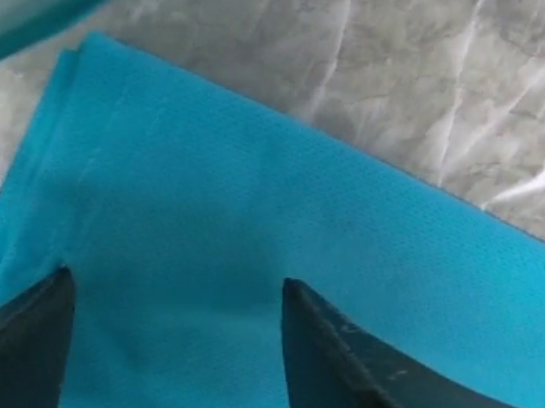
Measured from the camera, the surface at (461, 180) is 16.7 centimetres away.
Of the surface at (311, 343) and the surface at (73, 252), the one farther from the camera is the surface at (73, 252).
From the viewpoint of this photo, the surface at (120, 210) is 14.4 centimetres away.
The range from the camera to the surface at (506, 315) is 17.9 centimetres.
